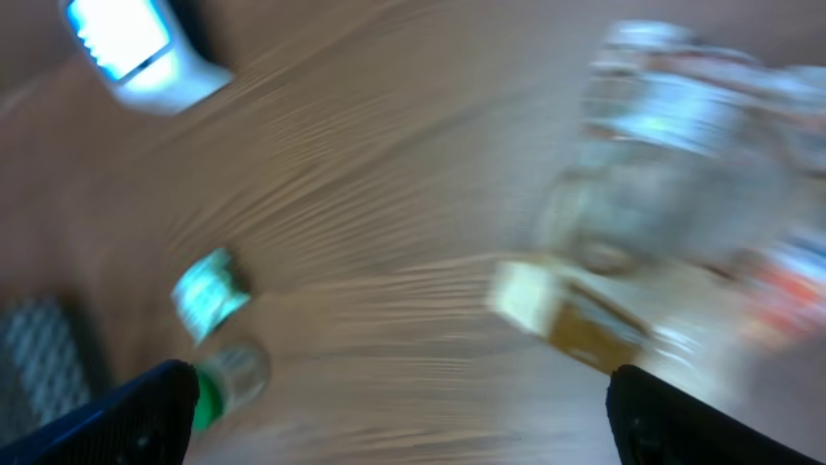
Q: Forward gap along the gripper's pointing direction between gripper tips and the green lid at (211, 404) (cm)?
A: 24.4cm
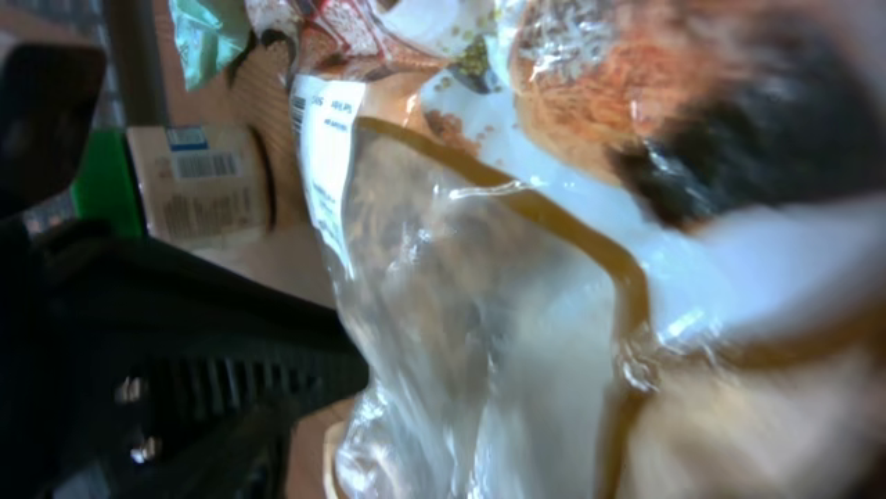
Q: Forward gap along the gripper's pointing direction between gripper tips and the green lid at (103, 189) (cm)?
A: 11.9cm
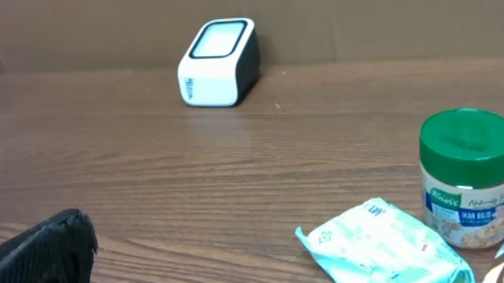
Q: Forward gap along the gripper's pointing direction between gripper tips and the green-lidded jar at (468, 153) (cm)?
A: 15.9cm
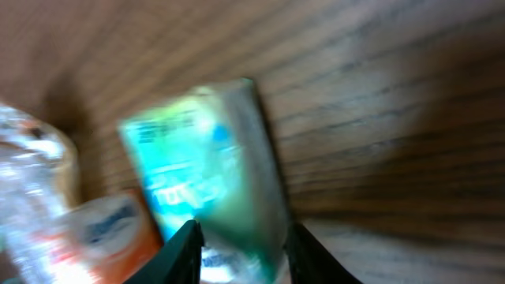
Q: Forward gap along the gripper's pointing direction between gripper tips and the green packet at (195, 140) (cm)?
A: 0.6cm
